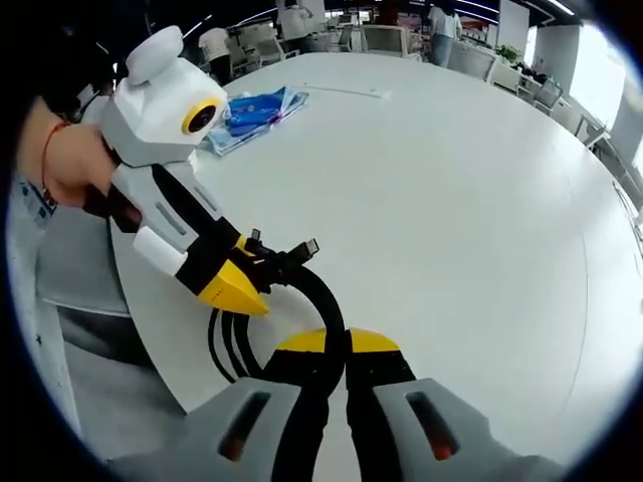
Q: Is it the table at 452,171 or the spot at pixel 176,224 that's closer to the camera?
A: The spot at pixel 176,224.
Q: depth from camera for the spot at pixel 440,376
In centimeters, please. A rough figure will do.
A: 12 cm.
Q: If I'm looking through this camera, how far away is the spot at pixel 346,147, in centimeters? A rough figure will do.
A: 27 cm.
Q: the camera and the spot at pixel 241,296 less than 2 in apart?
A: No.
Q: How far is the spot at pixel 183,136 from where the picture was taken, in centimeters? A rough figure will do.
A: 10 cm.
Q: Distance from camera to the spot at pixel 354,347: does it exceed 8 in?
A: No.
